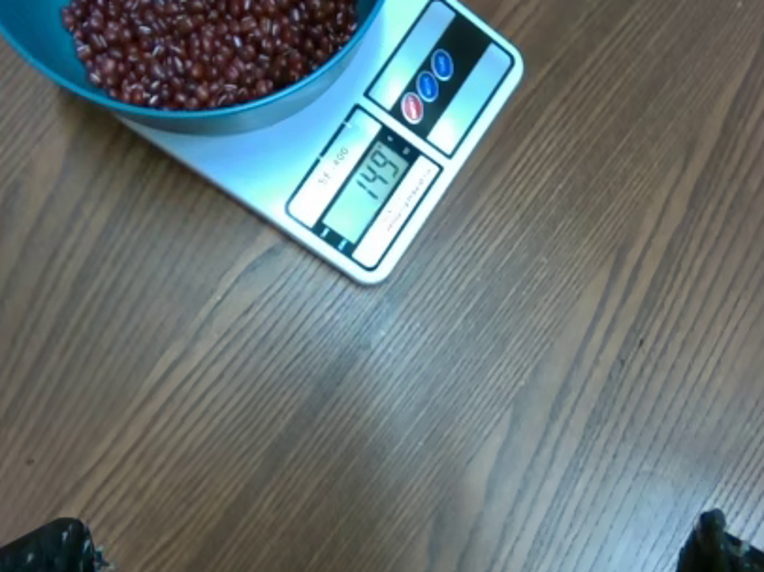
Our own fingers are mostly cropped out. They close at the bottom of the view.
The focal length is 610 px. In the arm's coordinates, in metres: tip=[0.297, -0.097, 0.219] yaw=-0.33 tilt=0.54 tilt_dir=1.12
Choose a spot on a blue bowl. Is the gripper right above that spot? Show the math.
Blue bowl: at (19, 29)
Spot straight below the gripper: (361, 436)
Error right in the image ≈ -0.135 m
Error up in the image ≈ 0.162 m
Image right, in the arm's axes = (cos(yaw), sin(yaw)) = (cos(-0.33), sin(-0.33)) = (0.946, -0.324)
Image up, in the arm's axes = (-sin(yaw), cos(yaw)) = (0.324, 0.946)
Move = error right * image right + error up * image up = -0.135 * (0.946, -0.324) + 0.162 * (0.324, 0.946) = (-0.075, 0.197) m
Goal = tip + move = (0.297, -0.097) + (-0.075, 0.197) = (0.222, 0.100) m
Distance to move = sqrt((-0.075)^2 + 0.197^2) = 0.211 m
Lined up (within 0.02 m)? 0.211 >= 0.02, so no
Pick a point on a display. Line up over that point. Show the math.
Display: at (379, 174)
Spot straight below the gripper: (361, 436)
Error right in the image ≈ 0.006 m
Error up in the image ≈ 0.135 m
Image right, in the arm's axes = (cos(yaw), sin(yaw)) = (cos(-0.33), sin(-0.33)) = (0.946, -0.324)
Image up, in the arm's axes = (-sin(yaw), cos(yaw)) = (0.324, 0.946)
Move = error right * image right + error up * image up = 0.006 * (0.946, -0.324) + 0.135 * (0.324, 0.946) = (0.049, 0.126) m
Goal = tip + move = (0.297, -0.097) + (0.049, 0.126) = (0.346, 0.029) m
Distance to move = sqrt(0.049^2 + 0.126^2) = 0.135 m
Lined up before moving (within 0.02 m)? 0.135 >= 0.02, so no
